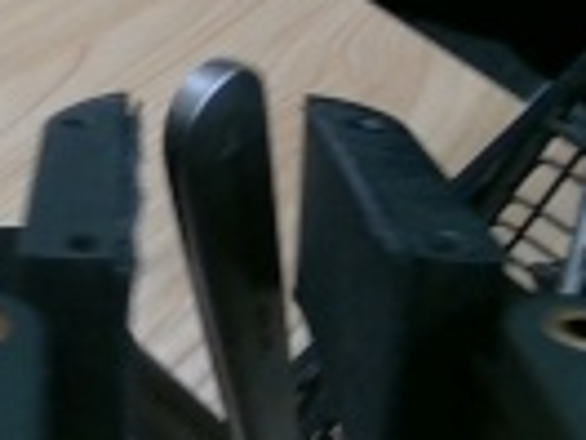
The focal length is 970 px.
From the viewpoint of this photo, the metal utensil handle located at [237, 260] is 3.3 inches away.
The metal utensil handle located at [237, 260] and the point at [162, 300] are 9.3 inches apart.
For the point at [11, 77] versus the point at [415, 100], the deeper object is the point at [415, 100].
Comparing how far the point at [148, 255] and the point at [219, 171] are from the camera, the nearer is the point at [219, 171].
Seen from the camera, the point at [463, 131] lies at a depth of 17.3 inches.
